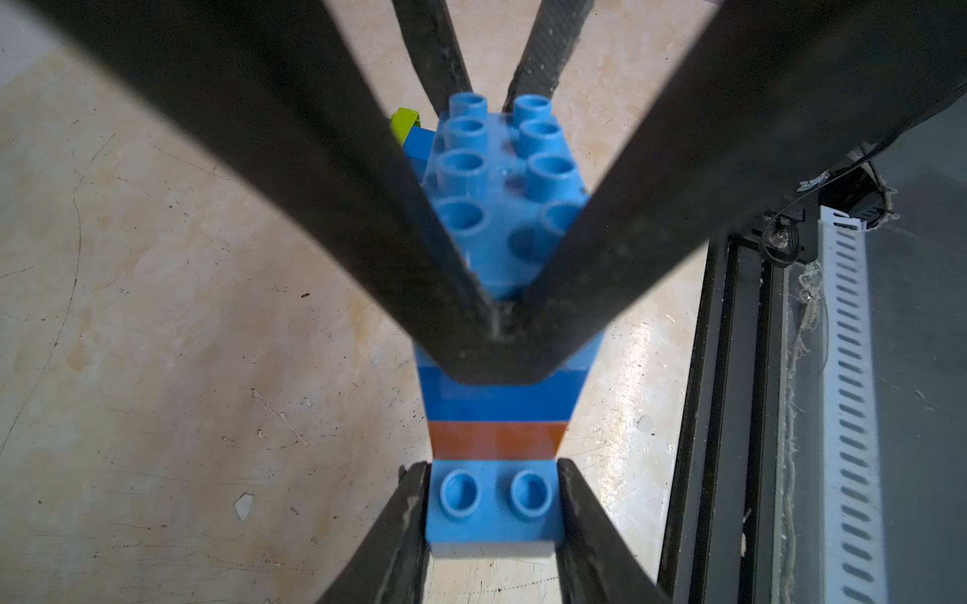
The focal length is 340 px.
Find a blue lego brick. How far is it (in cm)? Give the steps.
Pixel: (495, 502)
Opposite edges: (427, 509), (560, 508)
Size in the image = √((560 − 427)² + (509 − 508)²) = 133 px
Physical size ≈ 3.0 cm
Depth = focal length × physical size ÷ size in the image = 340 × 3.0 ÷ 133 = 7.7 cm
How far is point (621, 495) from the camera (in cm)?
22.7
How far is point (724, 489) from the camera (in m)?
0.230
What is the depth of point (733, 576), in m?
0.211
